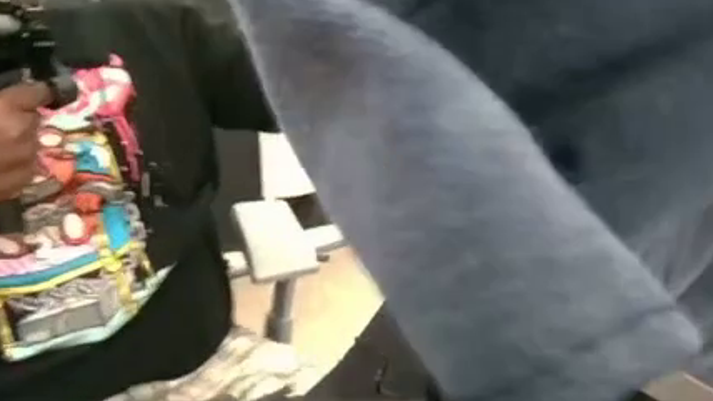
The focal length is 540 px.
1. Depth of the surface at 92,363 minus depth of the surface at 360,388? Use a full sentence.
The additional distance from the camera to the surface at 92,363, beyond the surface at 360,388, is 23.0 inches.
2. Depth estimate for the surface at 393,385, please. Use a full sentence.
From where the picture was taken, the surface at 393,385 is about 2.4 inches away.
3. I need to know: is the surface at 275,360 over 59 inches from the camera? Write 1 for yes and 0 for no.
0
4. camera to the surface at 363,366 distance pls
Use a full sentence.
The camera depth at the surface at 363,366 is 2.6 inches.
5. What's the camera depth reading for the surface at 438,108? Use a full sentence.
The camera depth at the surface at 438,108 is 2.6 inches.
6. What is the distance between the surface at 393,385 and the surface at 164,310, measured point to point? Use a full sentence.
The vector from the surface at 393,385 to the surface at 164,310 has a length of 27.4 inches.
